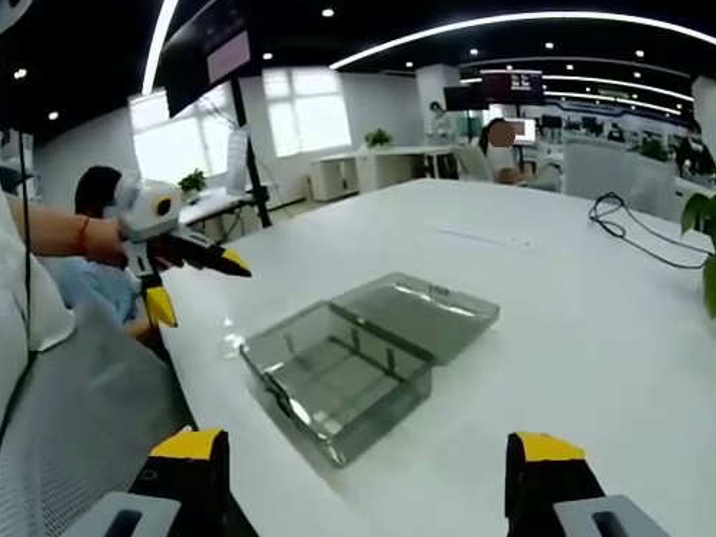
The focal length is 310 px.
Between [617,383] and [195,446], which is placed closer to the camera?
[195,446]

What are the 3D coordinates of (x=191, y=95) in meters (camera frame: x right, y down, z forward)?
(-0.621, -0.663, 0.889)

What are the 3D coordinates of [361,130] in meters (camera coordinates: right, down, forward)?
(0.056, -2.812, 5.773)

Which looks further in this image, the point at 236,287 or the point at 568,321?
the point at 236,287

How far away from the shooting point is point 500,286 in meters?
0.403

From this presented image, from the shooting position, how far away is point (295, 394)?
10.91 inches

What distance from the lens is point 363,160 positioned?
161.55 inches

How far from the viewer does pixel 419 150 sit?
368.4 cm

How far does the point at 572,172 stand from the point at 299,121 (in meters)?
5.107

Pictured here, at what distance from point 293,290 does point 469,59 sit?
653.7 centimetres

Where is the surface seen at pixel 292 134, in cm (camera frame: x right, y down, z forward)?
(-118.1, -242.3, 505.9)

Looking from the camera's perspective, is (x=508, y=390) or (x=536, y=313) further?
(x=536, y=313)

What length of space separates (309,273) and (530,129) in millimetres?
2716

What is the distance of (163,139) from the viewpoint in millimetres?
3846

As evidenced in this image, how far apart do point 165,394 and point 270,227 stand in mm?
707

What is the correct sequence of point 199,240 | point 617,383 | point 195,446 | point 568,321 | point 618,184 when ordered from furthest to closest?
point 618,184 → point 199,240 → point 568,321 → point 617,383 → point 195,446

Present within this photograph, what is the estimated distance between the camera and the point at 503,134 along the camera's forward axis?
1.916m

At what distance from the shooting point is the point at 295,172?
5250 mm

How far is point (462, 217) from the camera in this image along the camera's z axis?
0.736 meters

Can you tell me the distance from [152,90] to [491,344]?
5590 mm

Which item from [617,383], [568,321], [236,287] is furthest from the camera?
[236,287]

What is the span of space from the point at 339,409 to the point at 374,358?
6.9 centimetres

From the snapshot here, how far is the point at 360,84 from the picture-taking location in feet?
18.159
